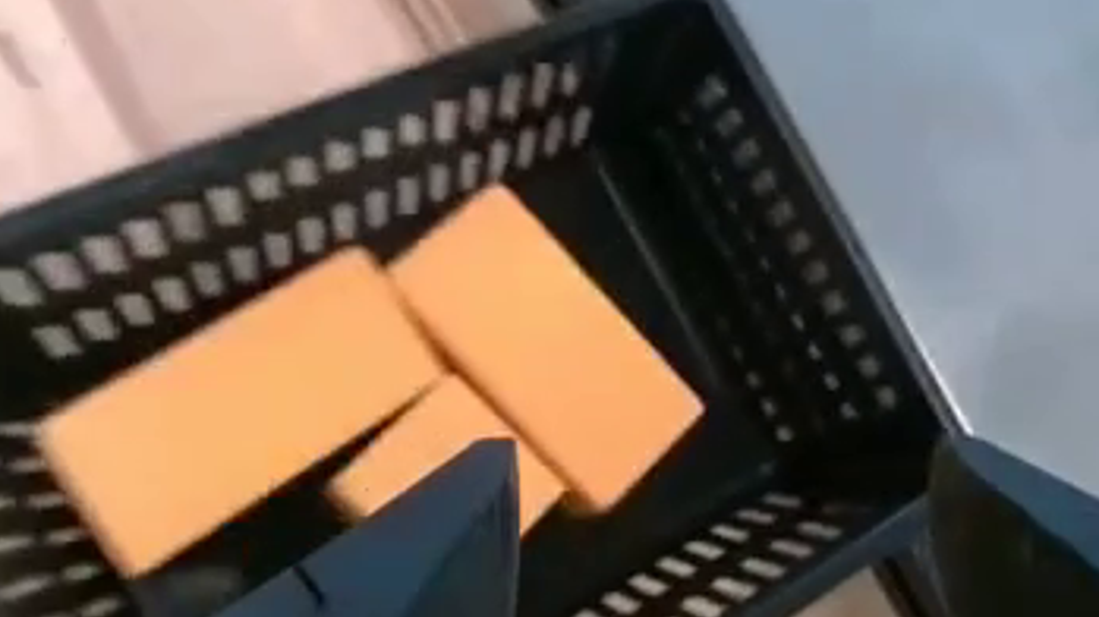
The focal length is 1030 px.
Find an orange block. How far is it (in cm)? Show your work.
Pixel: (225, 413)
Opposite edges: (79, 505), (400, 305)
Apparent size = √((400 − 79)² + (505 − 305)²) = 378 px
Physical size ≈ 6.0 cm
Depth = focal length × physical size / apparent size = 1030 × 6.0 / 378 = 16.3 cm
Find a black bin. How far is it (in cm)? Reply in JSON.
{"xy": [609, 111], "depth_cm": 22.7}
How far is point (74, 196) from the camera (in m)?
0.159
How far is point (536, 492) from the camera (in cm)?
18.7
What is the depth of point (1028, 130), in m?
1.330
